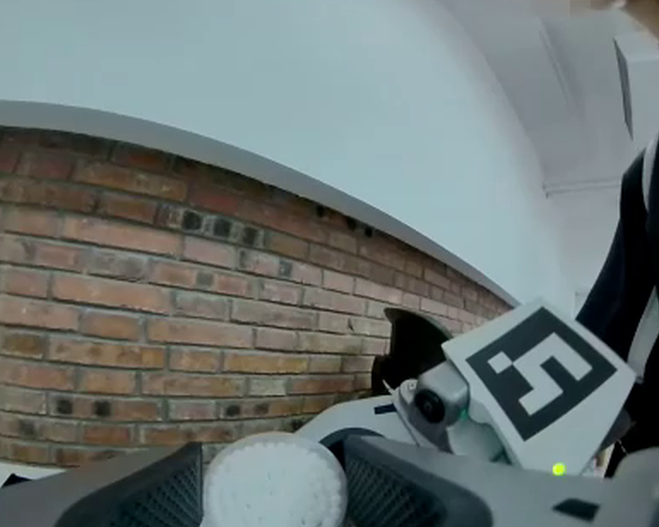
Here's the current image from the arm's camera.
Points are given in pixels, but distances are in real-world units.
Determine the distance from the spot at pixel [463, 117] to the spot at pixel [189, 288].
122.1 cm.
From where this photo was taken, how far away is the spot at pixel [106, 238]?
38.1 cm.
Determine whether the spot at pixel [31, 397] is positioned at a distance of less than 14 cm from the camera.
No.
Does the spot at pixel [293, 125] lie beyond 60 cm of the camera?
No.
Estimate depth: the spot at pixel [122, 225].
40.2 cm.
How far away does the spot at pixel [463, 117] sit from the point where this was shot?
103.9 cm.
